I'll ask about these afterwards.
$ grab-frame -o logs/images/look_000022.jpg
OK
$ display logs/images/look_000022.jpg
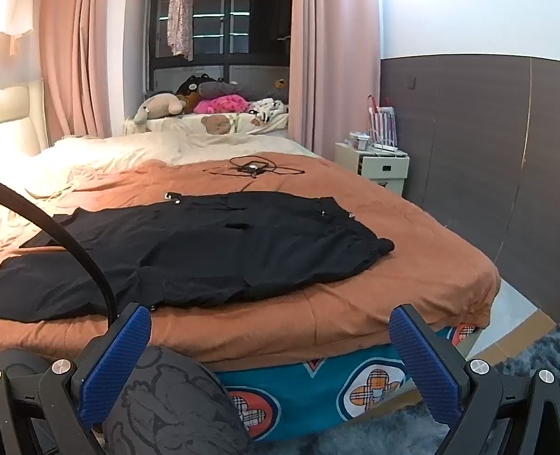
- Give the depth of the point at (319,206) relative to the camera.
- 55.0 centimetres
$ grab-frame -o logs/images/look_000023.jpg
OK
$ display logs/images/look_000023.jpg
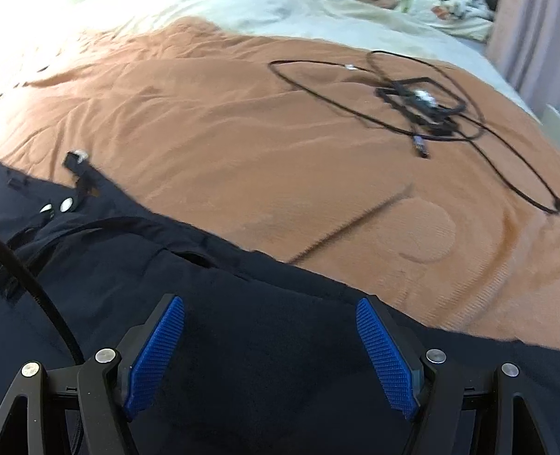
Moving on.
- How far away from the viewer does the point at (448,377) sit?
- 6.3 centimetres
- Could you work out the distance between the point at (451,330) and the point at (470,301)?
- 3.1 centimetres
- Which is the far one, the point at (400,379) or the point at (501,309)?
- The point at (501,309)
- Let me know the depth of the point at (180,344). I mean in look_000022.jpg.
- 27.1 centimetres
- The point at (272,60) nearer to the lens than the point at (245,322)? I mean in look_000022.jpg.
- No
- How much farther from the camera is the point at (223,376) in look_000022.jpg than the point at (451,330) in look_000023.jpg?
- 14.7 centimetres
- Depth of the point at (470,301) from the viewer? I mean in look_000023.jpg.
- 17.1 centimetres
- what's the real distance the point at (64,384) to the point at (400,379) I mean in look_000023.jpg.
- 9.9 centimetres
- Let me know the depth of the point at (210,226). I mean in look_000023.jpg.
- 19.9 centimetres
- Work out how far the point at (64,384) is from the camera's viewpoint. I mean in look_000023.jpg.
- 5.9 centimetres
